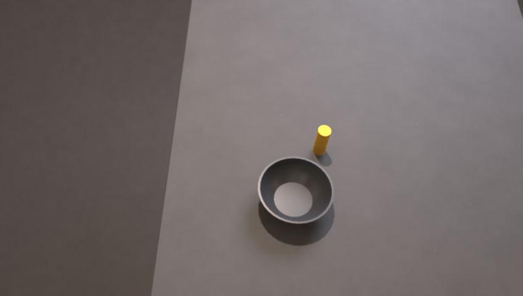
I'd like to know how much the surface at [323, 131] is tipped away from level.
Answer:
1°
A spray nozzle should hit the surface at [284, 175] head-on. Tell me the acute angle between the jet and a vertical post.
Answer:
47°
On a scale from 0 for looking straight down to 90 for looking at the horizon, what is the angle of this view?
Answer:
33°
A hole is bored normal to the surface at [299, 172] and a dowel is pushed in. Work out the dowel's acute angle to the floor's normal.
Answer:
50°
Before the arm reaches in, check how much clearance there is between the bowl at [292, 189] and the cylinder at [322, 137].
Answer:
0.04 m
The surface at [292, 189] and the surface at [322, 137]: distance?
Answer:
0.09 m
